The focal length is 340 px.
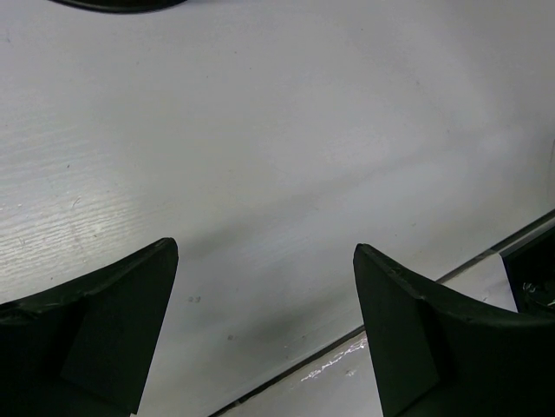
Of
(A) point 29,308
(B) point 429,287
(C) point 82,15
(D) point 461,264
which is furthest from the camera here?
(D) point 461,264

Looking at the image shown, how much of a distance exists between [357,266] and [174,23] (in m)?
0.235

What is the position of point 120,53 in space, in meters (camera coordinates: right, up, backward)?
(-0.114, 0.114, -0.243)

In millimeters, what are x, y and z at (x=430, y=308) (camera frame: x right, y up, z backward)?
(35, -22, -77)

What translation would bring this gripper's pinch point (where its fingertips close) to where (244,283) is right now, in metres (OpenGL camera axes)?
(-0.020, -0.038, -0.112)

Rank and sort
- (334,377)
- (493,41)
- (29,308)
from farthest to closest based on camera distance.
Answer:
(493,41) > (334,377) > (29,308)

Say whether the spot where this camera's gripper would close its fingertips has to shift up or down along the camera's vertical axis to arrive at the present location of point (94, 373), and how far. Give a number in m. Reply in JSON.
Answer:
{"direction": "down", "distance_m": 0.024}

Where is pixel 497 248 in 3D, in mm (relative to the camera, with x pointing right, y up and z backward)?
(242, -41, -372)

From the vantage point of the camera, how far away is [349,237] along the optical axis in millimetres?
302

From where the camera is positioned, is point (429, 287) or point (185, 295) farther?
point (185, 295)

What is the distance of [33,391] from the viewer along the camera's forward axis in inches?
2.65

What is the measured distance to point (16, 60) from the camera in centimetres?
21.8

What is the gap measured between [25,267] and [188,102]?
15.5 centimetres

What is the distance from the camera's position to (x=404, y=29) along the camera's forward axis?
0.355 metres

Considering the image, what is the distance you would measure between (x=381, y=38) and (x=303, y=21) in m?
0.088

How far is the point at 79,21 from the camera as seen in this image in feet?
0.771

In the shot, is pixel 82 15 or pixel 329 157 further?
pixel 329 157

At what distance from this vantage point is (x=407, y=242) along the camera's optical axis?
1.068 feet

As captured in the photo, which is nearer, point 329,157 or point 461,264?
point 329,157

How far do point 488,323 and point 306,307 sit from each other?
0.226 metres

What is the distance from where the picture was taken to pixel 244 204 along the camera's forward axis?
0.268m

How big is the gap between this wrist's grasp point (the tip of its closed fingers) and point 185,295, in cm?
12.0

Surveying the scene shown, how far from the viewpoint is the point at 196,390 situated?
0.241 m

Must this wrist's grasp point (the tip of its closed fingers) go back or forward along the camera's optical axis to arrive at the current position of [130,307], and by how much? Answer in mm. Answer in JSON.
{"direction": "back", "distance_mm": 44}

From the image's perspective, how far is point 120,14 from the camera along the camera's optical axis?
0.803ft

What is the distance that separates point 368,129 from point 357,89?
3.9 cm

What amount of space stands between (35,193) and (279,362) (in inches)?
8.24
